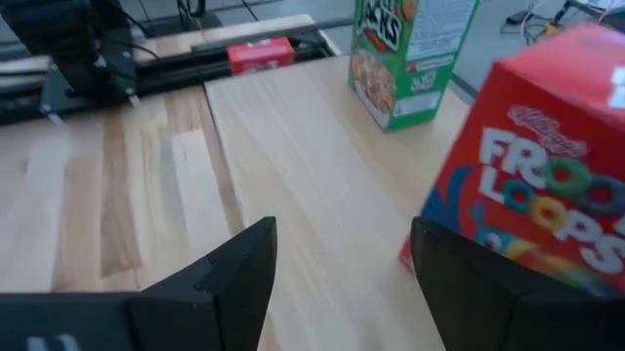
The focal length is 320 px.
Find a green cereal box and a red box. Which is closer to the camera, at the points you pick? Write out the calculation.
Green cereal box: pixel (408, 30), depth ~ 17.6 cm
Red box: pixel (264, 55), depth ~ 35.6 cm
Compare the depths: 17.6 < 35.6
Closer: green cereal box
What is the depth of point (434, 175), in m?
0.213
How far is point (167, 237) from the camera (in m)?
0.344
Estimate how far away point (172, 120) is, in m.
0.463
